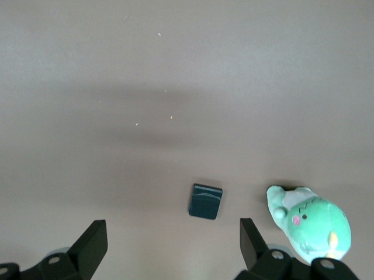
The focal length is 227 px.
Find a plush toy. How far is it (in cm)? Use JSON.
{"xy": [313, 224], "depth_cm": 38.8}
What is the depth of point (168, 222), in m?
0.595
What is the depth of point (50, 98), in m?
0.528
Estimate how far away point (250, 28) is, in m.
0.463
